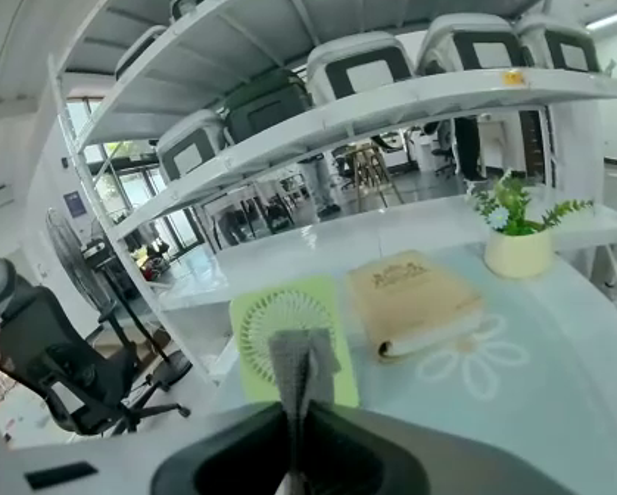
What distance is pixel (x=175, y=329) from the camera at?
36.0 inches

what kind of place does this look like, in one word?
office

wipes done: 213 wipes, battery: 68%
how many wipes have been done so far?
213 wipes

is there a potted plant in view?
yes, there is

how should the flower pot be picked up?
grip it gently around the pot and keep it upright so it doesn't tip.

